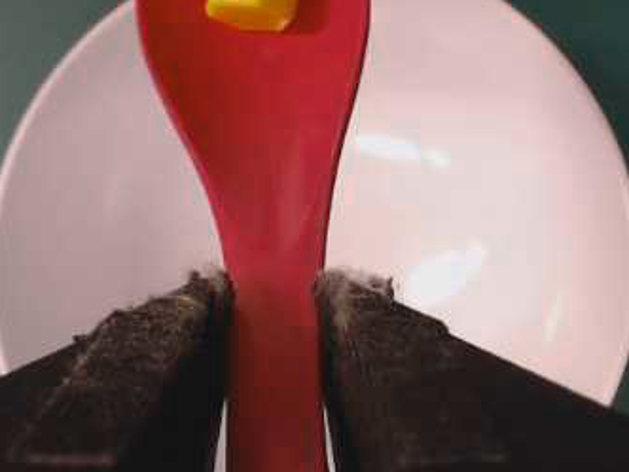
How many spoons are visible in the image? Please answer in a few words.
One spoon
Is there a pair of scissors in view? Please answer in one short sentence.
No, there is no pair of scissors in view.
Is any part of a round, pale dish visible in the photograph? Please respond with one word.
Yes
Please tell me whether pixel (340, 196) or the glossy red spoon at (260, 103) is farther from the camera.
Pixel (340, 196)
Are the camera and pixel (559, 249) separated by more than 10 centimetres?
Yes
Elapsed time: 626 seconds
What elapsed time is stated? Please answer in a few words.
626 seconds
